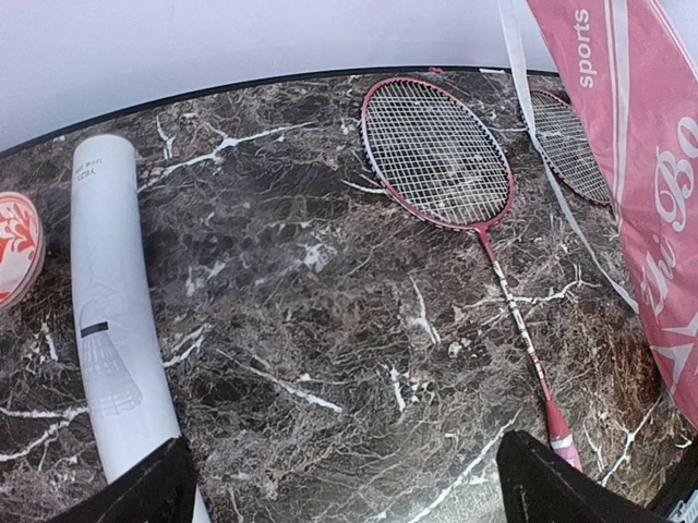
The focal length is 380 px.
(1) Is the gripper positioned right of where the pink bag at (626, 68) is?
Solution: no
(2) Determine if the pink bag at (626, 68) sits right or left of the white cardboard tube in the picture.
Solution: right
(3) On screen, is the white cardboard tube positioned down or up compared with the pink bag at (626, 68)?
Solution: down
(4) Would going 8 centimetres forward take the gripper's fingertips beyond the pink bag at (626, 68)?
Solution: no
